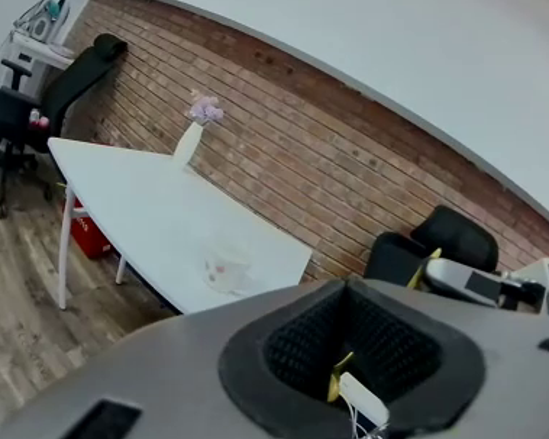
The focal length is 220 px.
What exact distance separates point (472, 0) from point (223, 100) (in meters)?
1.339

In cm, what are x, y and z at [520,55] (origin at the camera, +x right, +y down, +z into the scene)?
(105.3, -69.8, 37.9)

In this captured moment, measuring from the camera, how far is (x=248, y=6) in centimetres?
74.8

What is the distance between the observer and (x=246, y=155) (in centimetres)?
100.5

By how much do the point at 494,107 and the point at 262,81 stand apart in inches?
41.81

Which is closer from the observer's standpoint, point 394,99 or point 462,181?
point 394,99

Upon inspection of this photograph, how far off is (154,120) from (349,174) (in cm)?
111.1

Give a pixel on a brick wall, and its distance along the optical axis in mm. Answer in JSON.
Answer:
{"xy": [317, 164], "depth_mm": 911}

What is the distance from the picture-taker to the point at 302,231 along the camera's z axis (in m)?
0.984

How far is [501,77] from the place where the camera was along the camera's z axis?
0.452 m

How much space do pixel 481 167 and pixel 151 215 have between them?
47.32 inches

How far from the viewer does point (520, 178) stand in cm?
52.2

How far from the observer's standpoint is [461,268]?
0.168 meters

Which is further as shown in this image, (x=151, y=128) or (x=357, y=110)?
(x=151, y=128)

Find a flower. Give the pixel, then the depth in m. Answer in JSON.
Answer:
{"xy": [204, 109], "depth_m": 0.856}

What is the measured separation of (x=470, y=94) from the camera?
0.529m

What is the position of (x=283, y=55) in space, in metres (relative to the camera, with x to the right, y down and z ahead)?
(-0.004, -0.767, 0.875)

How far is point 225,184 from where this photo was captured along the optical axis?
1060 millimetres
